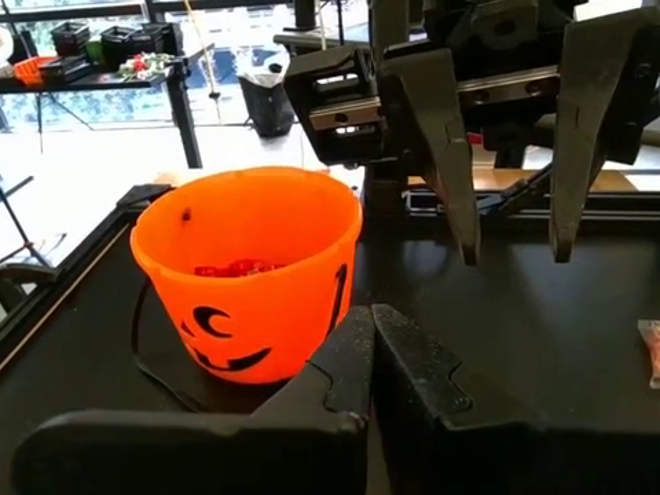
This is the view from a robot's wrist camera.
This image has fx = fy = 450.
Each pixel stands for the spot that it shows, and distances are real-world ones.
Q1. What is the distance between the spot at pixel (69, 356) and the spot at pixel (69, 411), measured point to point? Answer in a sentence.
A1. It's about 6.4 centimetres.

Q2. What is the distance between the spot at pixel (150, 165) and the spot at pixel (406, 189), measured point to point? Answer in a sentence.
A2. It's about 267.6 centimetres.

Q3. What is the distance between the spot at pixel (301, 391) and the spot at pixel (330, 462), measured point to point? Answer in a sentence.
A3. It's about 2.8 centimetres.

Q4. How far from the camera would you say the spot at pixel (301, 391) is? Tell me briefly.
A4. Maybe 6.5 centimetres.

Q5. Need depth of the spot at pixel (406, 189) from the camera. Tell me briefly.
A5. About 56.8 centimetres from the camera.

Q6. What's the camera's distance to the spot at pixel (150, 165)? Tell me briefly.
A6. Depth: 287.5 centimetres.

Q7. For my depth test, please say which of the spot at pixel (330, 462) and the spot at pixel (69, 356) is the farther object. Answer in a sentence.
A7. The spot at pixel (69, 356) is the farther one.

Q8. In this picture, how far from the camera is the spot at pixel (106, 373)? Tell me briefly.
A8. About 39.3 centimetres from the camera.

